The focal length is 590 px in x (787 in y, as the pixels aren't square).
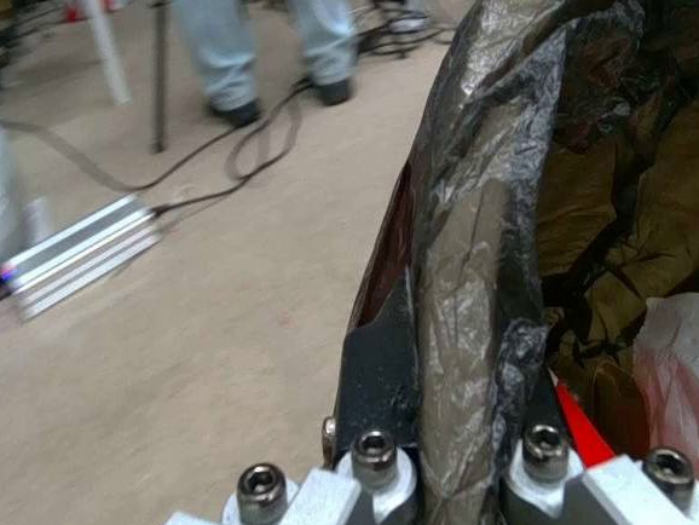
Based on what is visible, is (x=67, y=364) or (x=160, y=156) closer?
(x=67, y=364)

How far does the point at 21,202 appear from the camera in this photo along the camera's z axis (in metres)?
1.239

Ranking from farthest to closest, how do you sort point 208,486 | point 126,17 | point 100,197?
point 126,17, point 100,197, point 208,486

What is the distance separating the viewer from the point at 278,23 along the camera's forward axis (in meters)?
2.150

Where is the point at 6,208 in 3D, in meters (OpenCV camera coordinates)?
(-0.648, -0.076, 1.151)

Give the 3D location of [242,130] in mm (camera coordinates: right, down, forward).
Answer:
(-265, -249, 1499)

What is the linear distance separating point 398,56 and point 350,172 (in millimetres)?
558

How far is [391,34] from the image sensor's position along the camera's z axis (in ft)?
5.895

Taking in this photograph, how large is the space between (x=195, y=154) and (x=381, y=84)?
49.0cm

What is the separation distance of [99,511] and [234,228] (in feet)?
1.686

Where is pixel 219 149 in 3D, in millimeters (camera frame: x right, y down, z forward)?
(-309, -203, 1438)

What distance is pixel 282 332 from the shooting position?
890 mm

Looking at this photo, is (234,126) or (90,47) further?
(90,47)

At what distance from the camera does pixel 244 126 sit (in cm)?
151.4

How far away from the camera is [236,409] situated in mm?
791

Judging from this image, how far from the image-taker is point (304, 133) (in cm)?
140.2

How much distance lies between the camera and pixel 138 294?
40.95 inches

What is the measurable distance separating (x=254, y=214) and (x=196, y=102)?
2.208 ft

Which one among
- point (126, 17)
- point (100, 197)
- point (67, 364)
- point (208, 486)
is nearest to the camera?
point (208, 486)

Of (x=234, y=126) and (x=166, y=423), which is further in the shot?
(x=234, y=126)

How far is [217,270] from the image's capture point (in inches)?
41.30

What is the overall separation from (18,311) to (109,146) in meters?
0.612

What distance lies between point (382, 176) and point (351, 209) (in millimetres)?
110
